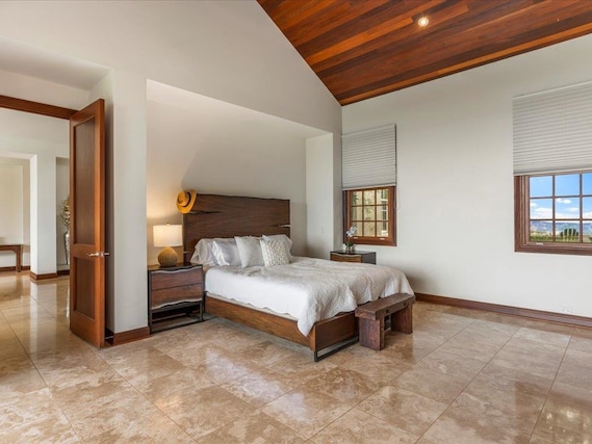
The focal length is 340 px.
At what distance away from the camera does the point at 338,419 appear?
2.09 m

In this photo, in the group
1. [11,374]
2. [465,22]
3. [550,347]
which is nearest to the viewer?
[11,374]

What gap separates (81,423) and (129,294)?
1.56 metres

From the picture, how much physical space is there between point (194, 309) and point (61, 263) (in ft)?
17.1

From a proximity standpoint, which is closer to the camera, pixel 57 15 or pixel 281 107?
pixel 57 15

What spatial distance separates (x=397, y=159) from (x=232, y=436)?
4.66 m

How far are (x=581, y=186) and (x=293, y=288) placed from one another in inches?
143

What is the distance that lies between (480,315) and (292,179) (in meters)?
3.74

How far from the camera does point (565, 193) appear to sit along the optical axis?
160 inches

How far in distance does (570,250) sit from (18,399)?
550 cm

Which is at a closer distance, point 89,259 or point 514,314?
point 89,259

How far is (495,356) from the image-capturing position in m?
3.09

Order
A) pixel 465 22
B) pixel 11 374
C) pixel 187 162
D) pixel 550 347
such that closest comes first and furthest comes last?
1. pixel 11 374
2. pixel 550 347
3. pixel 465 22
4. pixel 187 162

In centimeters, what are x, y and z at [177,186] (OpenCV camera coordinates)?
(-167, -50, 470)

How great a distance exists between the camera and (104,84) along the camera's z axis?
3460 mm

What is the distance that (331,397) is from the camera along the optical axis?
7.73 feet

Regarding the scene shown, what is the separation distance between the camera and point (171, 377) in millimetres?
2641

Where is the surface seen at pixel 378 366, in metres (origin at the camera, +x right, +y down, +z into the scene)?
(0.70, 1.23, 2.87)

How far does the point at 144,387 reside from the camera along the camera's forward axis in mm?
2489

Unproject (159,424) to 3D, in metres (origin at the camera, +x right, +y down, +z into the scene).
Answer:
(-0.83, 1.23, 2.03)

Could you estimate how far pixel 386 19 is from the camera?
14.0ft

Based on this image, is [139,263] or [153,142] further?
[153,142]

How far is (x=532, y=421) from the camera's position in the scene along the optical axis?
2.08 metres
